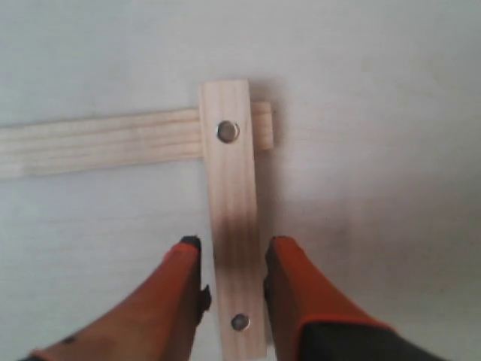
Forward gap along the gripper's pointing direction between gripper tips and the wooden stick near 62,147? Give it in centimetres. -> 2.9
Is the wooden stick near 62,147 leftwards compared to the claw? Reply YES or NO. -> YES
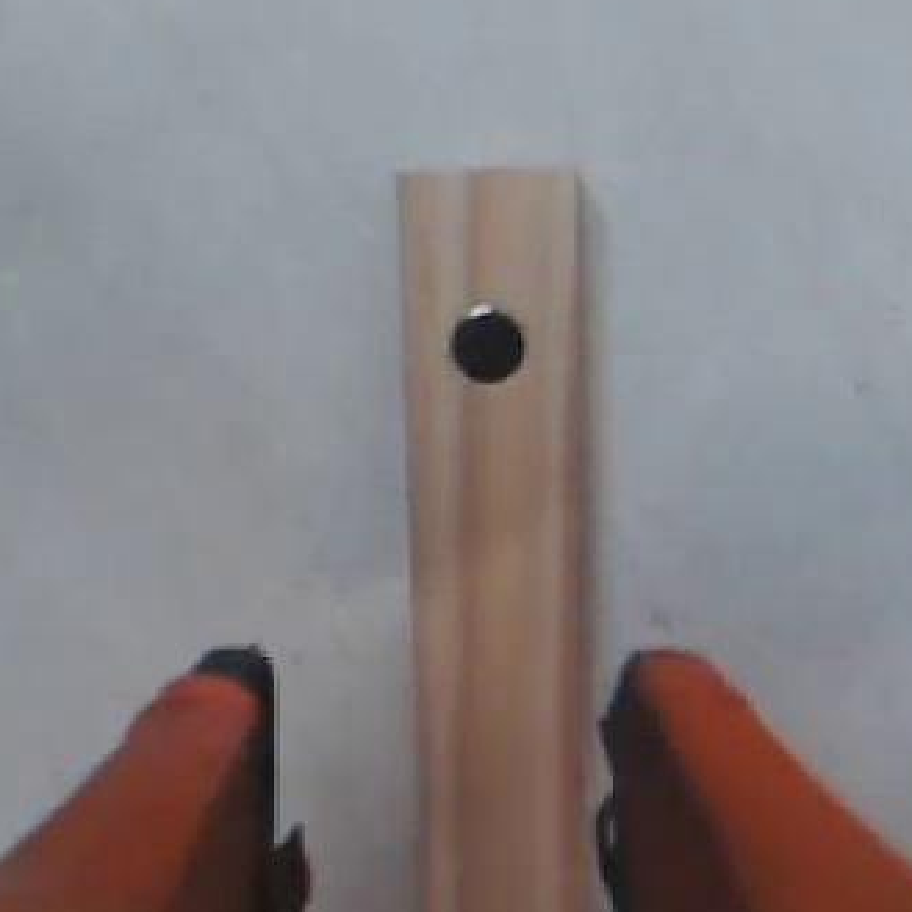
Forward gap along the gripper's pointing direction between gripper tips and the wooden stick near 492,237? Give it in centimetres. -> 3.2
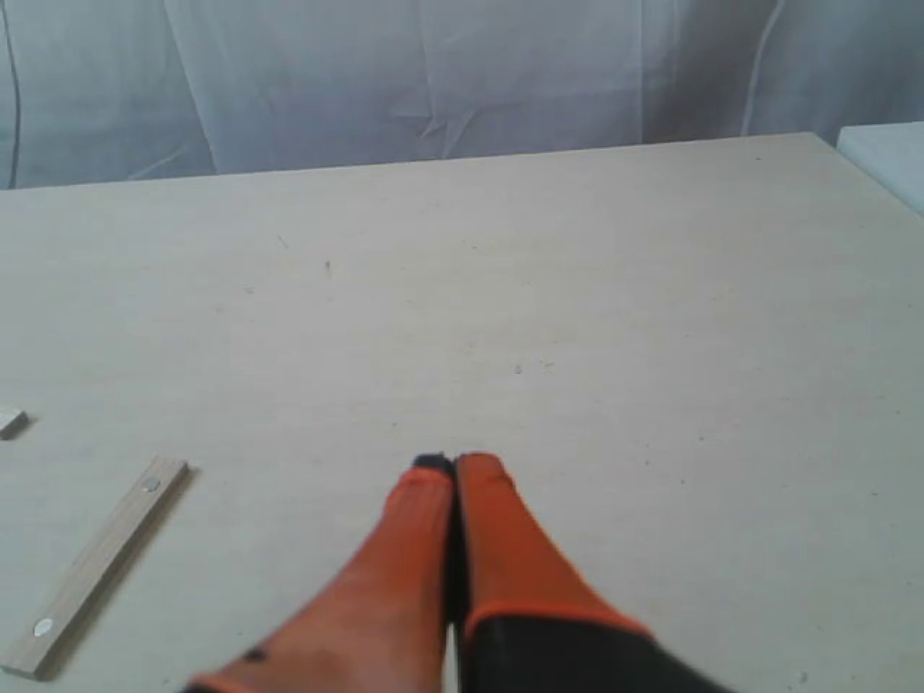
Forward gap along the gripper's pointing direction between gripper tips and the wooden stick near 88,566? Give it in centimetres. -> 16.3
